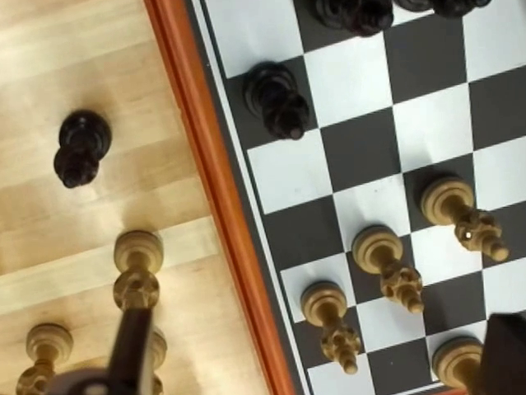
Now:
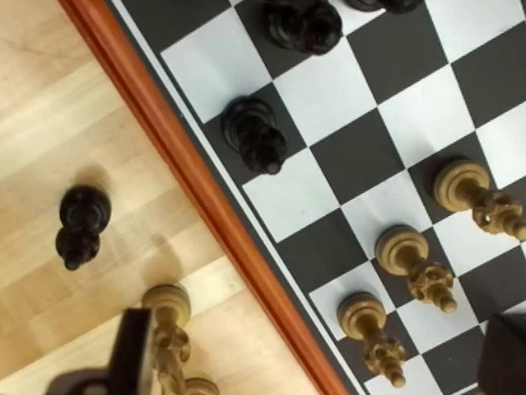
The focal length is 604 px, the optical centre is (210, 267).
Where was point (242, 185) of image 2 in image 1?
[247, 150]
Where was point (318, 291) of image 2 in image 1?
[289, 271]
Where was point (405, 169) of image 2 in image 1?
[401, 173]
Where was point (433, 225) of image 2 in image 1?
[411, 233]
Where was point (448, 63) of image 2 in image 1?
[466, 82]
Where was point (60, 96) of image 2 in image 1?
[90, 14]
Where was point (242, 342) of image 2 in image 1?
[203, 305]
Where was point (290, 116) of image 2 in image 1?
[311, 93]
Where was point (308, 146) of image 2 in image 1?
[319, 127]
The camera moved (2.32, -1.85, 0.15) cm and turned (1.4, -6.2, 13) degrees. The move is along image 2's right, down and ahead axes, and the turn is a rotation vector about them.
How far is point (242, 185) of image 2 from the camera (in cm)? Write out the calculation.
In image 1: (247, 150)
Lens distortion: small
With the camera's turn undone = (247, 150) rotated by (-1.4, 6.2, -13) degrees = (286, 151)
Shift in x = 286 - 242 = 44 px
Pixels from centre = 286 - 210 = 76 px
Depth = (focal length · move right - pixels from centre · move ahead) / shift = (604 · 2.32 - 76 · 0.15) / 44 = (1401.28 - 11.4) / 44 = 1389.88 / 44 = 31.6 cm
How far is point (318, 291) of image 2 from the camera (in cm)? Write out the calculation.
In image 1: (289, 271)
Lens distortion: small
With the camera's turn undone = (289, 271) rotated by (-1.4, 6.2, -13) degrees = (357, 260)
Shift in x = 357 - 318 = 39 px
Pixels from centre = 357 - 210 = 147 px
Depth = (focal length · move right - pixels from centre · move ahead) / shift = (604 · 2.32 - 147 · 0.15) / 39 = (1401.28 - 22.05) / 39 = 1379.23 / 39 = 35.4 cm
